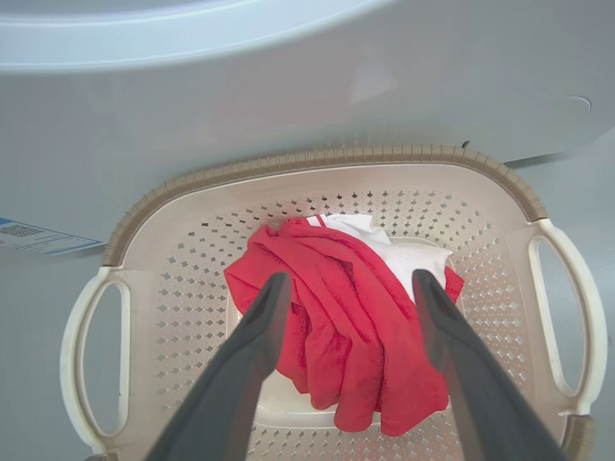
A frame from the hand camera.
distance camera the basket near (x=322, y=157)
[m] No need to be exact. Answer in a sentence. Seen from the camera, the basket near (x=322, y=157) lies at a depth of 0.21 m.
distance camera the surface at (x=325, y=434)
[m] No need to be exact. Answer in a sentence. Seen from the camera, the surface at (x=325, y=434) lies at a depth of 0.27 m.
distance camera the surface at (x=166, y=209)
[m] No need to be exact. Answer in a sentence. Seen from the camera, the surface at (x=166, y=209) lies at a depth of 0.24 m.
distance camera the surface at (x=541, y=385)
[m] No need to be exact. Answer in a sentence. Seen from the camera, the surface at (x=541, y=385) lies at a depth of 0.17 m.
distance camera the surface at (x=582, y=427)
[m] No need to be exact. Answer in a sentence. Seen from the camera, the surface at (x=582, y=427) lies at a depth of 0.14 m.
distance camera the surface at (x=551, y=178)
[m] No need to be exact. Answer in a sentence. Seen from the camera, the surface at (x=551, y=178) lies at a depth of 0.34 m.
